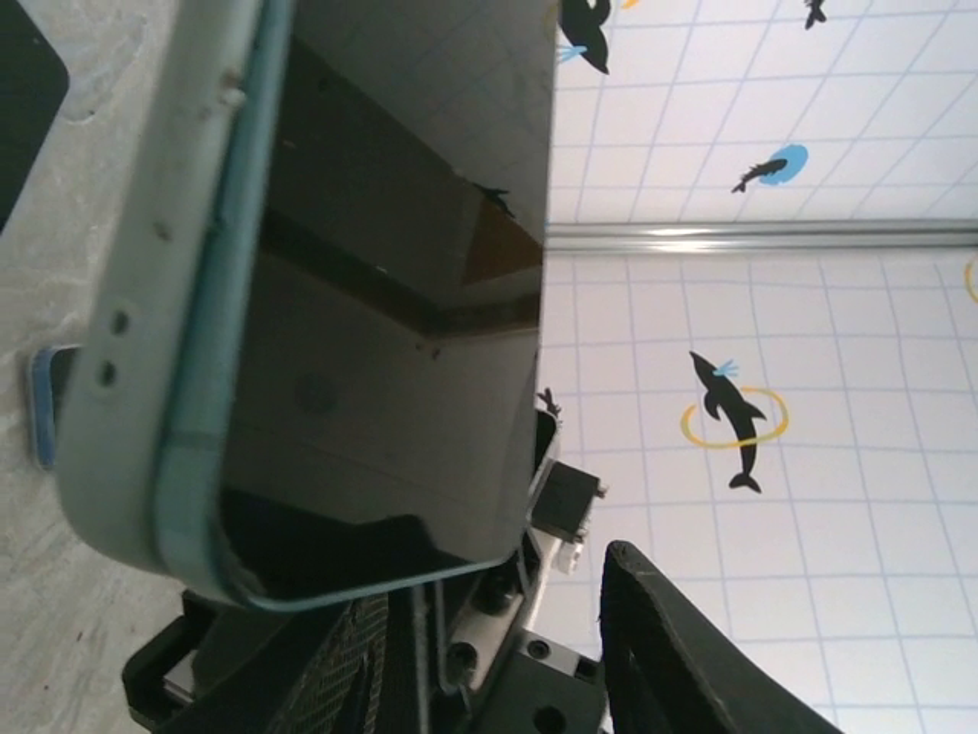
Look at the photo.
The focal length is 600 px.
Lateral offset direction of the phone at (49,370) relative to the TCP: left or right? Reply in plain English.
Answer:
Left for the phone at (49,370).
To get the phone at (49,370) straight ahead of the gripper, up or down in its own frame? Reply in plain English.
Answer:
Move the gripper down.
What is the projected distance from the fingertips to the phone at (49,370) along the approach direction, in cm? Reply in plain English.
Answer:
Still 21 centimeters.
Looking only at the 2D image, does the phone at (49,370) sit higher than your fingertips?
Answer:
Yes.
